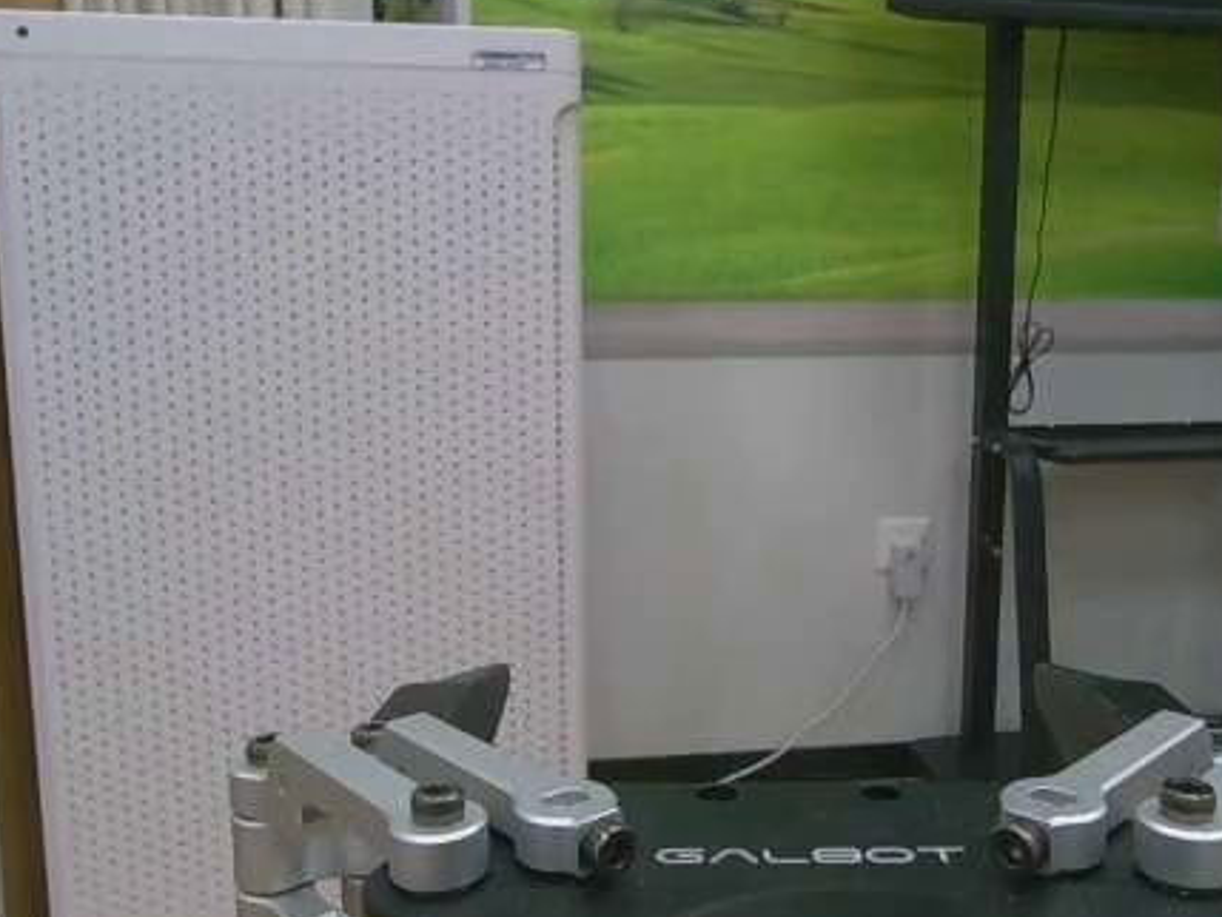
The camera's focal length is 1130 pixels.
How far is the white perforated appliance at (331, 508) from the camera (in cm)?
111.8
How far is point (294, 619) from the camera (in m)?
1.15
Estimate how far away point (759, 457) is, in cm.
174.6
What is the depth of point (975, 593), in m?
1.69
